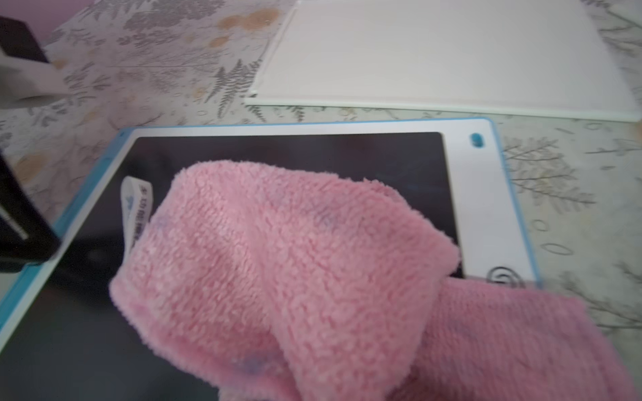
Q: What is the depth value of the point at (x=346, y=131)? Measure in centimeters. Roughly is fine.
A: about 15 cm
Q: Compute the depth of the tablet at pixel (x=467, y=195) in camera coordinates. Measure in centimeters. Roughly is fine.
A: about 12 cm
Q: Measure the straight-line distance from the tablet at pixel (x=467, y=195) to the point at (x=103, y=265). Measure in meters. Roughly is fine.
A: about 0.21 m
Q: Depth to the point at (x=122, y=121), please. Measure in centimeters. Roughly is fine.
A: about 21 cm
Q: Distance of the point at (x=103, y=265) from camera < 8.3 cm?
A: no
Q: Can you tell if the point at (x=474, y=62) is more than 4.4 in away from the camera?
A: yes
